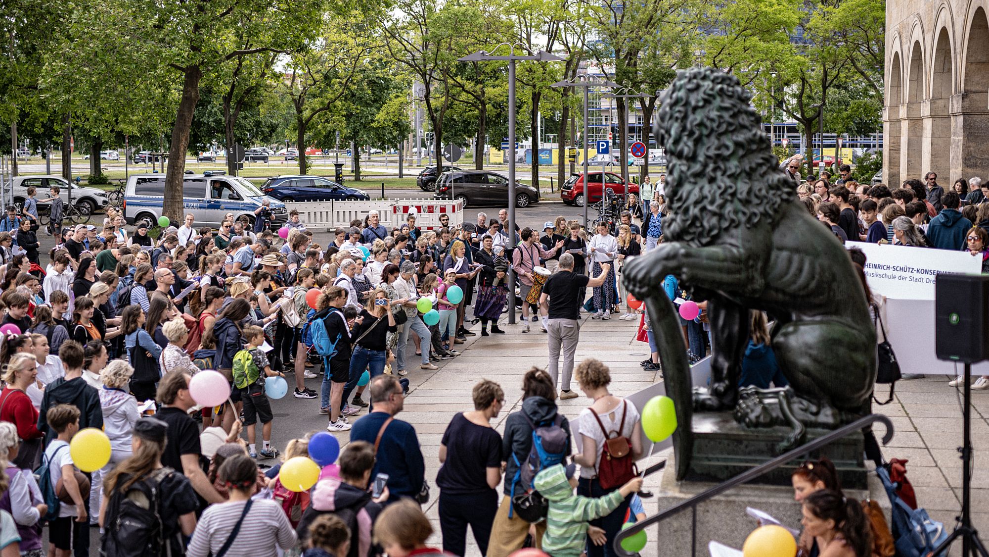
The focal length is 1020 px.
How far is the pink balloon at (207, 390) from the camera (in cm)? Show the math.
Opposite edges: (188, 388), (230, 388)
Physical span ≈ 29.8 cm
Span in the image = 230 - 188 = 42 px
Depth = focal length · physical span / span in the image = 1020 · 29.8 / 42 = 723.7 cm
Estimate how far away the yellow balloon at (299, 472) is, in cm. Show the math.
Opposite edges: (278, 474), (319, 474)
Physical span ≈ 26.0 cm
Span in the image = 319 - 278 = 41 px
Depth = focal length · physical span / span in the image = 1020 · 26.0 / 41 = 646.8 cm
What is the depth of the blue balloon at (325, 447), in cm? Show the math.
Opposite edges: (322, 431), (322, 467)
Physical span ≈ 23.3 cm
Span in the image = 467 - 431 = 36 px
Depth = focal length · physical span / span in the image = 1020 · 23.3 / 36 = 660.2 cm
